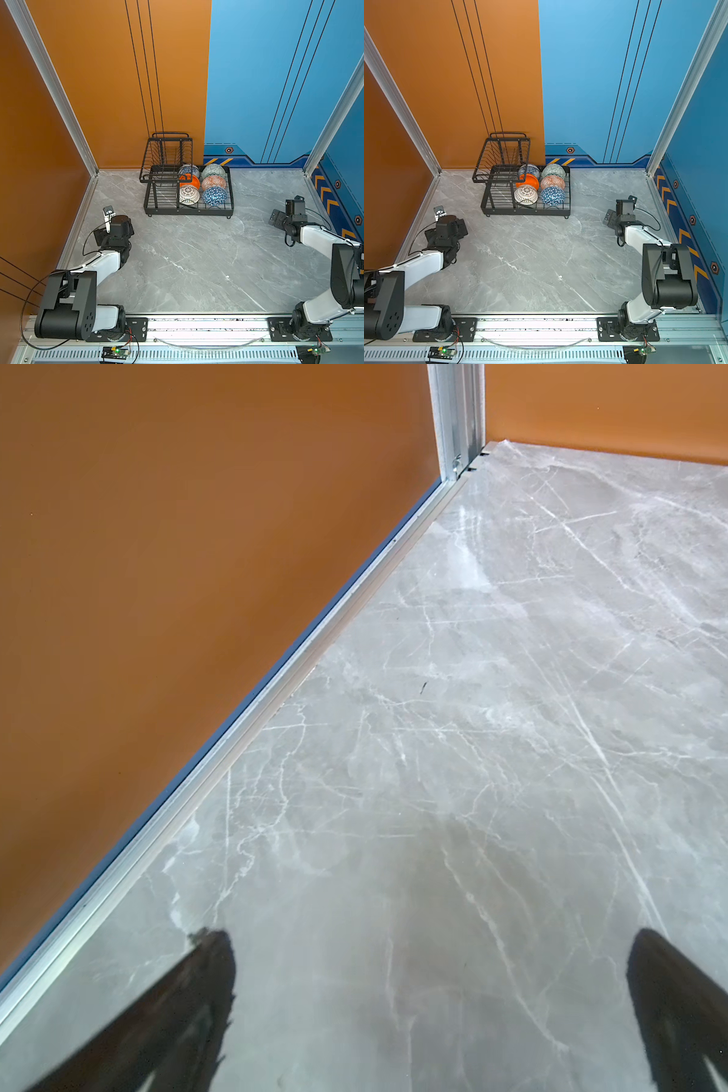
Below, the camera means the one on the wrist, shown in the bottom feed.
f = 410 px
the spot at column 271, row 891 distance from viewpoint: 20.7 cm
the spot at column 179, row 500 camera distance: 25.0 cm
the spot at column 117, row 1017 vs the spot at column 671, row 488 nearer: The spot at column 117, row 1017
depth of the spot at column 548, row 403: 36.4 cm
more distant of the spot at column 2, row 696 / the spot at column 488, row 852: The spot at column 2, row 696
